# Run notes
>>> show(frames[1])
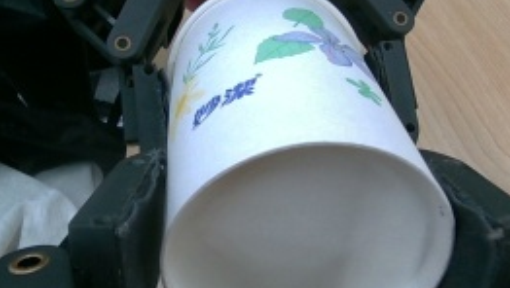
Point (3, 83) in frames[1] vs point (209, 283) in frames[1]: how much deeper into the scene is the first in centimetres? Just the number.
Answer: 24.5
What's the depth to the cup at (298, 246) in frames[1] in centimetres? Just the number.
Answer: 7.4
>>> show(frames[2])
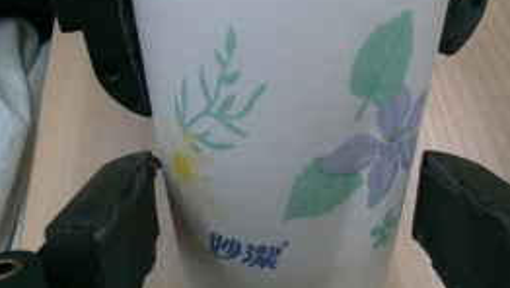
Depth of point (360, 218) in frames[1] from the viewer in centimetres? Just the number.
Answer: 7.2
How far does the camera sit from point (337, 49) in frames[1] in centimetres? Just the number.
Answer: 8.9
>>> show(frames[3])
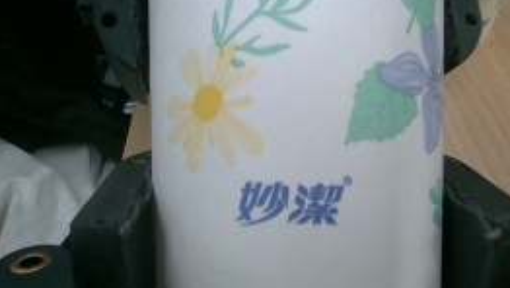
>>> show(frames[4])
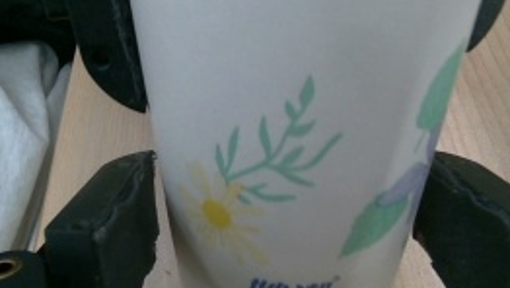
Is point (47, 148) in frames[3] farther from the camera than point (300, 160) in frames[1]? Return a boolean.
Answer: True
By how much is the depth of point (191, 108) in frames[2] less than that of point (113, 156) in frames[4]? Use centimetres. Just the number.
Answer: 13.4
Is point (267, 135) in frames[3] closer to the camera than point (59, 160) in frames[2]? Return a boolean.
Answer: True
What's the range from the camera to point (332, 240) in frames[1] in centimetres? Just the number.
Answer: 7.4
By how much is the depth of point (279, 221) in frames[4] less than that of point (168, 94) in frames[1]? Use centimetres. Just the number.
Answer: 6.3
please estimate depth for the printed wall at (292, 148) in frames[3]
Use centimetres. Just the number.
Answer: 6.2
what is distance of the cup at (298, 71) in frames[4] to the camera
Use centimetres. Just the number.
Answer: 5.4
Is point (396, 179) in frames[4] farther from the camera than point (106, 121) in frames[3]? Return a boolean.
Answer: False
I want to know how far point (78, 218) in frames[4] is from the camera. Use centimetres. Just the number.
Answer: 6.8
